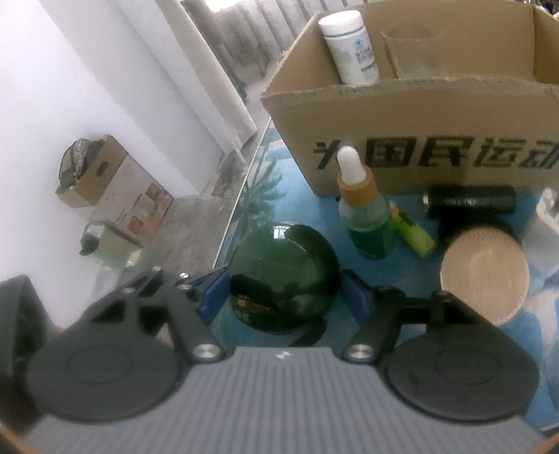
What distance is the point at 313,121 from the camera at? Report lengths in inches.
6.5
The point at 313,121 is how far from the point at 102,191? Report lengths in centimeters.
110.0
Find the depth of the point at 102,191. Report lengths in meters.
0.915
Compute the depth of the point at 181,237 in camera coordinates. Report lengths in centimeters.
107.0
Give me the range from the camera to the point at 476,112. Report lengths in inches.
4.4
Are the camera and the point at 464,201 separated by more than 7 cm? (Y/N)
Y
